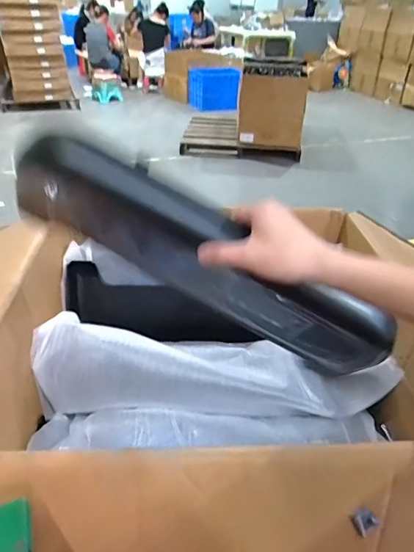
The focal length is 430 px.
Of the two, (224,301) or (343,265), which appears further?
(224,301)

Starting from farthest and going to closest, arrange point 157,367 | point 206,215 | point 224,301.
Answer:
point 157,367
point 224,301
point 206,215

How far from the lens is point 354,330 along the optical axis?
481mm

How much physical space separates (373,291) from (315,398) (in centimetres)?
28.1

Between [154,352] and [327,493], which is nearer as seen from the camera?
[327,493]

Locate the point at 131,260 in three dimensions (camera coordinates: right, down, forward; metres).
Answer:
(-0.092, -0.019, 0.529)

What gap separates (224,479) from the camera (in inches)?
16.20

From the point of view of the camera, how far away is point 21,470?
1.295 feet

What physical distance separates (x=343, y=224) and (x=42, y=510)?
27.74 inches

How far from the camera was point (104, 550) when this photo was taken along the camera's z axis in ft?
1.43

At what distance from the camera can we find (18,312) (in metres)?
0.60

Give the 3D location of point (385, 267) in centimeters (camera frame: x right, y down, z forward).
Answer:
(15.5, -0.7, 37.5)

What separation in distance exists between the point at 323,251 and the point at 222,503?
0.27 m

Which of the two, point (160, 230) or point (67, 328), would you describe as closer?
point (160, 230)

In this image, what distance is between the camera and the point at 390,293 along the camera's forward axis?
1.250ft

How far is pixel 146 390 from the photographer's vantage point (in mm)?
634

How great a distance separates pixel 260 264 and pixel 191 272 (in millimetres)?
102

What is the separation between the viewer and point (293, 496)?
428 mm

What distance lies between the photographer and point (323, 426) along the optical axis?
612 millimetres

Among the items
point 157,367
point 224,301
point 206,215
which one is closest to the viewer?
point 206,215

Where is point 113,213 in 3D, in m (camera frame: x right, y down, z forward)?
(-0.102, -0.068, 0.470)

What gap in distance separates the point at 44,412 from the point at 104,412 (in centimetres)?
13.0

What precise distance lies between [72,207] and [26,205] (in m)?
0.08
